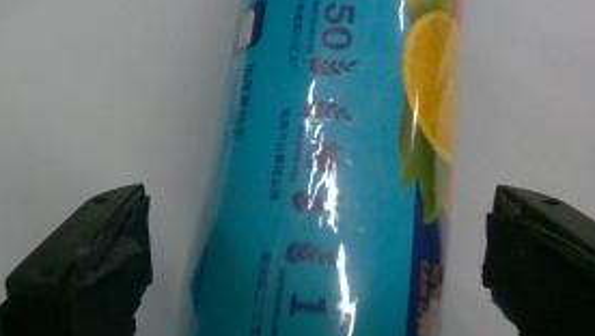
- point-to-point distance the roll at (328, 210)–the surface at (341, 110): 2 centimetres.
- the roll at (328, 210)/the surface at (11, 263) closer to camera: The roll at (328, 210).
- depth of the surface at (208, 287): 10 centimetres.
